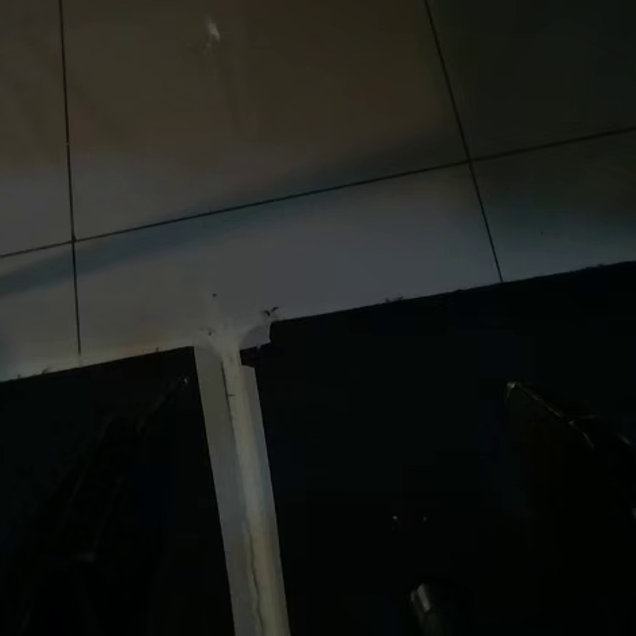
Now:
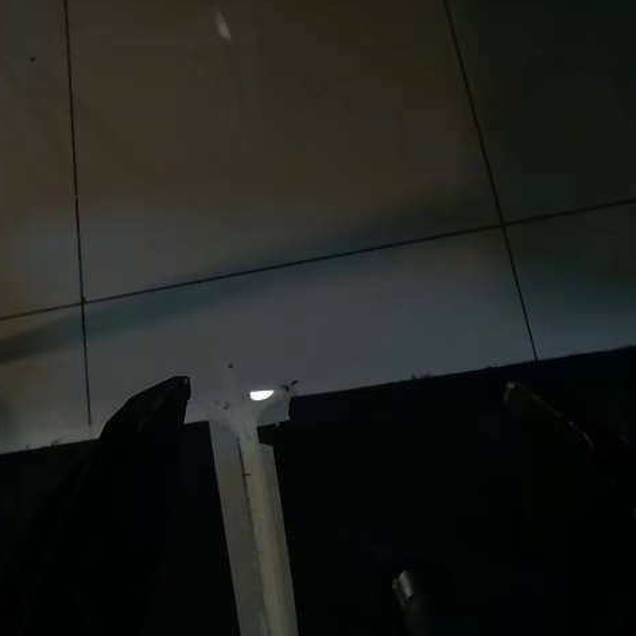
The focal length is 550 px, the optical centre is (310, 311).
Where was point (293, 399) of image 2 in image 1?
[273, 324]
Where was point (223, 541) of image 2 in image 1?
[207, 455]
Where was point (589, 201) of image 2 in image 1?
[550, 139]
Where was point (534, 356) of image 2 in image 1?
[499, 279]
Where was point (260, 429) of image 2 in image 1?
[242, 352]
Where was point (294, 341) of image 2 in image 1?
[274, 271]
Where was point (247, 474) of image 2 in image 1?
[230, 393]
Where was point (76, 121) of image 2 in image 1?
[65, 77]
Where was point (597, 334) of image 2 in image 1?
[559, 258]
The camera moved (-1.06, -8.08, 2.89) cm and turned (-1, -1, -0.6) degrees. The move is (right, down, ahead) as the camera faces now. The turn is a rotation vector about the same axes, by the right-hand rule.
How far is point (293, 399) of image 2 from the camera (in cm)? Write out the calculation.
In image 1: (273, 324)
Lens distortion: small
Without the rotation = (273, 324) rotated by (1, 1, 0.6) degrees = (283, 314)
Shift in y = 314 - 399 = -85 px
Pixels from centre = 314 - 311 = 3 px
Depth = (focal length × move down - pixels from centre × move ahead) / shift = (550 × (-8.08) - 3 × 2.89) / (-85) = (-4444 - 8.67) / (-85) = -4452.67 / (-85) = 52.4 cm
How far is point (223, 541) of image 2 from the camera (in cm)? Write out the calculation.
In image 1: (207, 455)
Lens distortion: small
Without the rotation = (207, 455) rotated by (1, 1, 0.6) degrees = (216, 443)
Shift in y = 443 - 541 = -98 px
Pixels from centre = 443 - 311 = 132 px
Depth = (focal length × move down - pixels from centre × move ahead) / shift = (550 × (-8.08) - 132 × 2.89) / (-98) = (-4444 - 381.48) / (-98) = -4825.48 / (-98) = 49.2 cm
